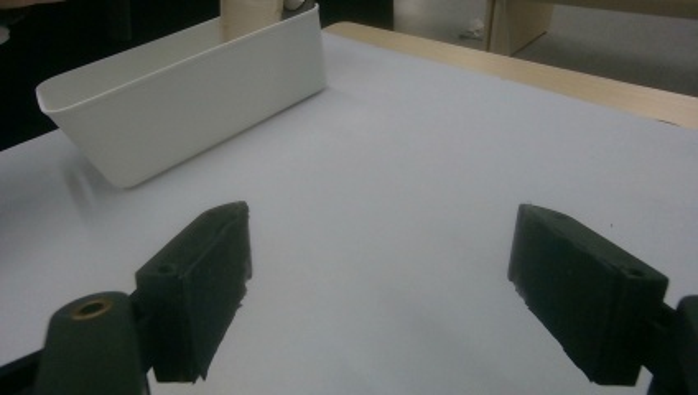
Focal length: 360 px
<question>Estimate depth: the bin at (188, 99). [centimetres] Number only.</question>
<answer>34.0</answer>
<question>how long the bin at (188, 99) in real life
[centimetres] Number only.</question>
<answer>26.0</answer>
